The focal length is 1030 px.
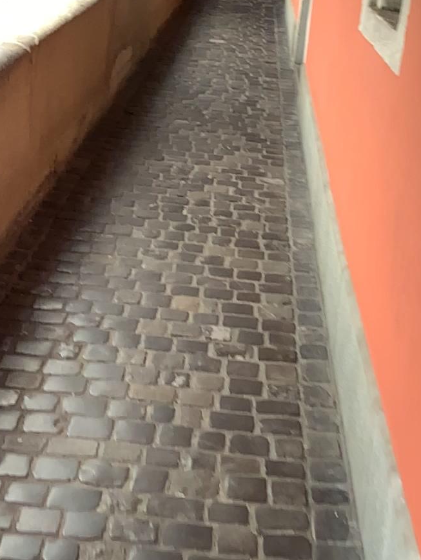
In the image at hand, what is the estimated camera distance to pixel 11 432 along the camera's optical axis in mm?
2524

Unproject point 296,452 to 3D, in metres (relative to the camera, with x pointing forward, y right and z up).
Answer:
(2.55, 0.21, -0.41)

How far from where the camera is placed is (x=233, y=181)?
4.40 meters

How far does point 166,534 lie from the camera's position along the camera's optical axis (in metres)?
2.23

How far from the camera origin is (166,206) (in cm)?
406

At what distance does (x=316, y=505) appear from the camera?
2.37 m

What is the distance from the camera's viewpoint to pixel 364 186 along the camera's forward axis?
2.51 meters

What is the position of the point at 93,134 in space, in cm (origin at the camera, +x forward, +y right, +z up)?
(488, -56, 70)

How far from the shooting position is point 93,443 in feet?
8.26

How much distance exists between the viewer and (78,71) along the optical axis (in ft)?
15.2

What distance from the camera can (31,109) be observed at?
12.6 ft

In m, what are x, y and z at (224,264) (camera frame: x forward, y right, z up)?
(3.57, 0.05, 0.06)
